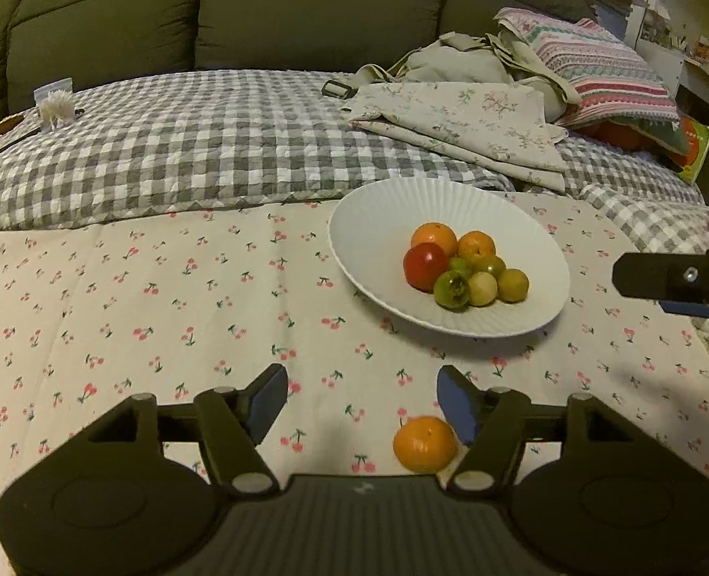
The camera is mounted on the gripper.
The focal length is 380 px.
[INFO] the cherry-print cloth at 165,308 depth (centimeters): 28
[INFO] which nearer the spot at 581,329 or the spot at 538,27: spot at 581,329
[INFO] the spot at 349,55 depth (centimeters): 73
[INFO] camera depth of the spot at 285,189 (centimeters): 39
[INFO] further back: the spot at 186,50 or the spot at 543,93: spot at 186,50
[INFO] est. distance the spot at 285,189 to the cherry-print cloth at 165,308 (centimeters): 18
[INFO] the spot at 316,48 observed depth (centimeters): 72
